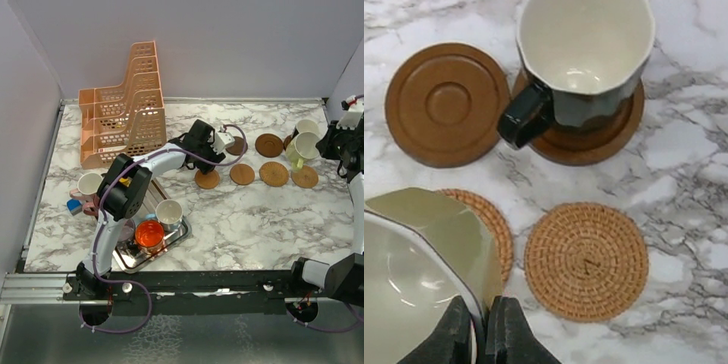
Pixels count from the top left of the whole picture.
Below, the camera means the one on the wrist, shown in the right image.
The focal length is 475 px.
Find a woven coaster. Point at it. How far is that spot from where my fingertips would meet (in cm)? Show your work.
Where the fingertips would meet: pixel (485, 304), depth ≈ 14.9 cm
Woven coaster: pixel (588, 262), depth ≈ 38.2 cm
Forward = object depth - fingertip depth = 38.2 - 14.9 = 23.3 cm
Right of the fingertips ≈ 7.2 cm
Down from the fingertips ≈ -0.5 cm
Distance = sqrt(forward^2 + right^2 + down^2) = sqrt(23.3^2 + 7.2^2 + (-0.5)^2) = 24.4 cm
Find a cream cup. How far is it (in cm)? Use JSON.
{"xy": [585, 34], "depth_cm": 32.5}
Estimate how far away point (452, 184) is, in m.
0.405
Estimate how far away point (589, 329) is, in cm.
38.0
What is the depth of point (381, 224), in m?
0.127
